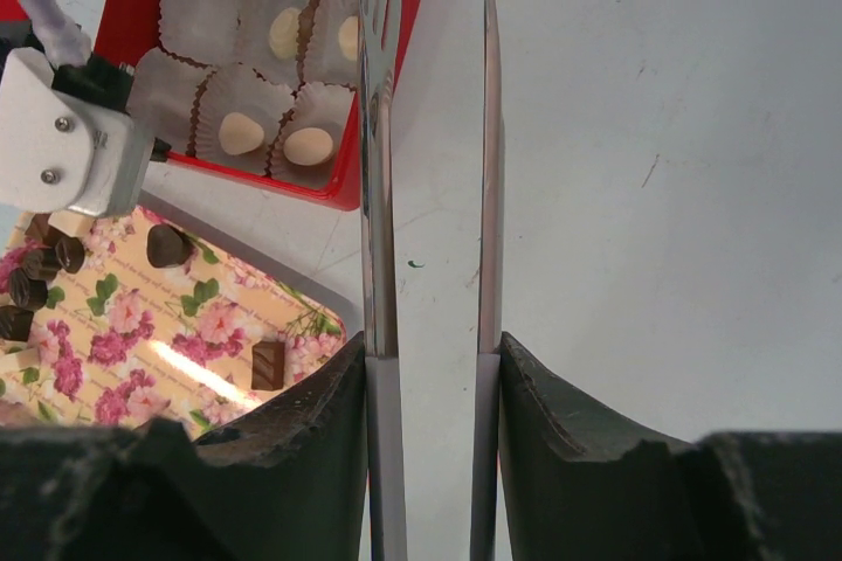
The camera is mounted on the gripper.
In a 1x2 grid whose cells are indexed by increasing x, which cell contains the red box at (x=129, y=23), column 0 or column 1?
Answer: column 0
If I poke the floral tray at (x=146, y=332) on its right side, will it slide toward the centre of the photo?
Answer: no
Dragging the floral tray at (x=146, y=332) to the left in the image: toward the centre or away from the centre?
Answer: away from the centre
